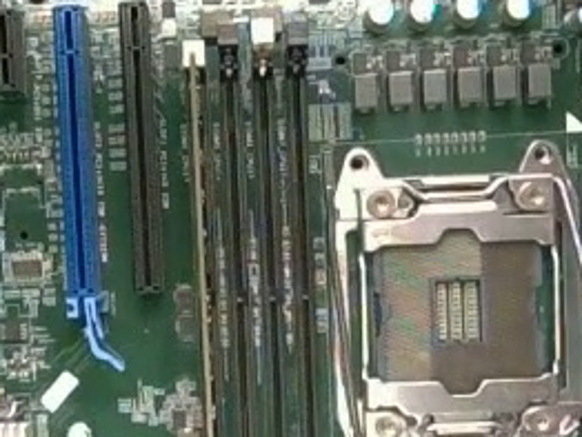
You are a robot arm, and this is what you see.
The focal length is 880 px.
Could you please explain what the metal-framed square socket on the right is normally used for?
It is normally used to hold a processor and connect it to the motherboard.
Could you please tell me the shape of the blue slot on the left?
Long, narrow rectangle
Guess how far the CPU socket at (456, 302) is from the lens. In cm, please. Digits only.
28.2
Length of the straight line joining the point at (456, 384) and the CPU socket at (456, 302)? In cm, please. Digits only.
2.6
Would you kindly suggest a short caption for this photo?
Close-up of a green computer motherboard
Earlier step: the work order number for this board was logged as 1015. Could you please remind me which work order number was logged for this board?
The work order number logged was 1015.
